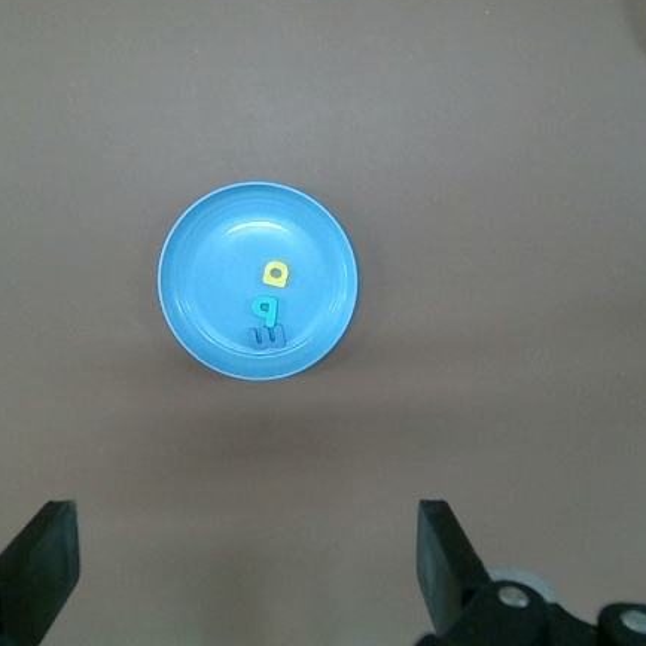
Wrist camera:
The forward offset of the blue plate @ (256, 262) from the gripper's fingertips along the tool axis is 42.6 centimeters.
Relative to where the jaws point in the wrist view, the blue plate @ (256, 262) is 5.8 centimeters up.
